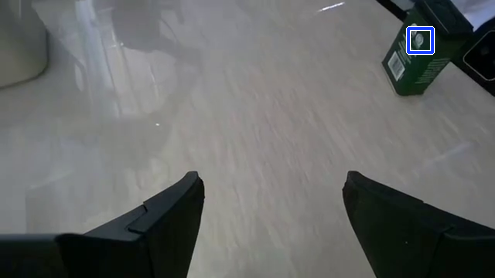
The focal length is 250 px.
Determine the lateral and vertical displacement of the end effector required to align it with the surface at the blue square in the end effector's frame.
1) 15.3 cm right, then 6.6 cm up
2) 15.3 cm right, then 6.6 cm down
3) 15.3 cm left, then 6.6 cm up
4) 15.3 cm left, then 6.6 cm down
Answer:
1) 15.3 cm right, then 6.6 cm up
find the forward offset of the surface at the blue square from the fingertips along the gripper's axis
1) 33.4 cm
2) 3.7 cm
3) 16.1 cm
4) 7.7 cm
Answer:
3) 16.1 cm
